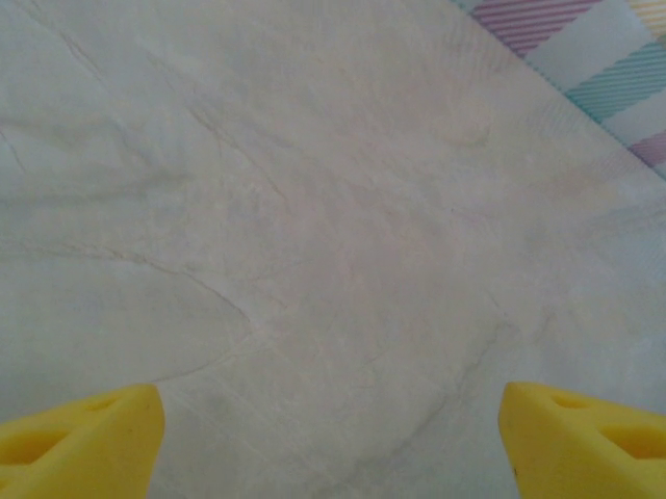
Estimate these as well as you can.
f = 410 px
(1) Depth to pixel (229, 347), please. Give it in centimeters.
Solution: 14.1 cm.
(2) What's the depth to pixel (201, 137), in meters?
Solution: 0.158 m.
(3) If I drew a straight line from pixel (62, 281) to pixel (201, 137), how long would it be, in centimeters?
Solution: 7.2 cm.
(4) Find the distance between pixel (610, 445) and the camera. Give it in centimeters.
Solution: 6.3 cm.
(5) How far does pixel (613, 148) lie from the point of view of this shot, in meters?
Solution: 0.483 m.
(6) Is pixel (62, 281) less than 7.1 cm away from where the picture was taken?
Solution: No.
